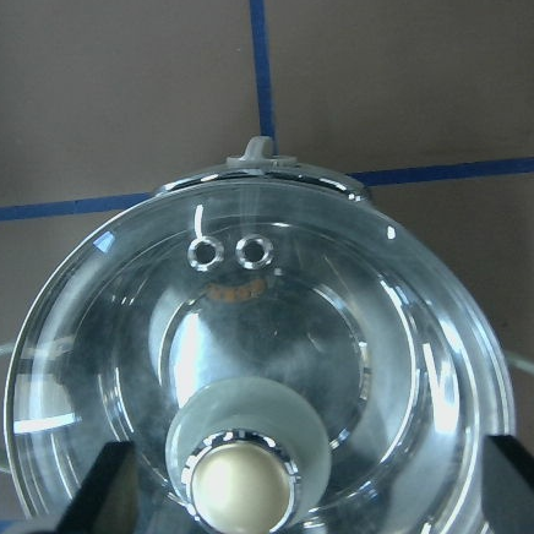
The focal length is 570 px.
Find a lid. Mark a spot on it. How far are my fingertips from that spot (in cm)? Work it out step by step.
Where the fingertips would meet: pixel (305, 449), depth ≈ 16.0 cm
Lid: pixel (236, 298), depth ≈ 29.0 cm
Ahead = object depth - fingertip depth = 29.0 - 16.0 = 13.0 cm
Right of the fingertips ≈ -2.6 cm
Down from the fingertips ≈ -2.8 cm
Total distance = √(ahead² + right² + down²) = √(13.0² + (-2.6)² + (-2.8)²) = 13.5 cm
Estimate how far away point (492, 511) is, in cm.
13.9
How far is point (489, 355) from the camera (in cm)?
25.6
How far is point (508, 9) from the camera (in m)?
0.375
